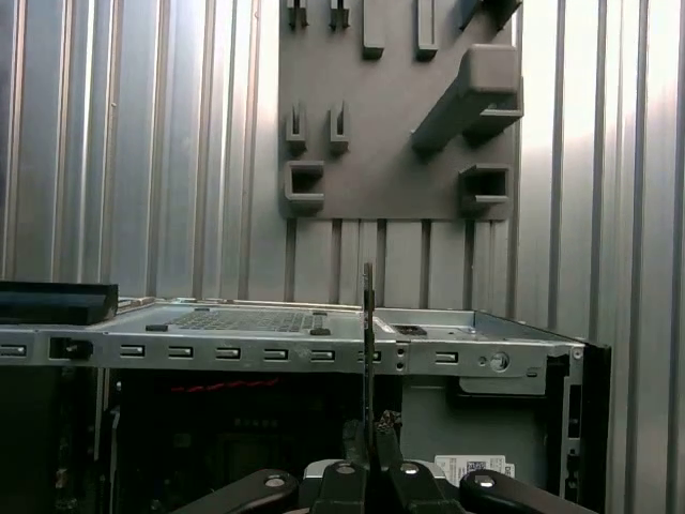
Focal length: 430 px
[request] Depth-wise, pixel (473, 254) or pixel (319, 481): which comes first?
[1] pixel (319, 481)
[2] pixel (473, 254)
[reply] 1
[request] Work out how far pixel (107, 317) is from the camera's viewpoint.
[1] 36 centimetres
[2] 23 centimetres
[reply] 2
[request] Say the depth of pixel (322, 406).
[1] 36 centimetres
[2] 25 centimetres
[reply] 1
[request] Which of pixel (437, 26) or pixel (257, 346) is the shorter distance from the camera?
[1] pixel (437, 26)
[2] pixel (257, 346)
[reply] 2
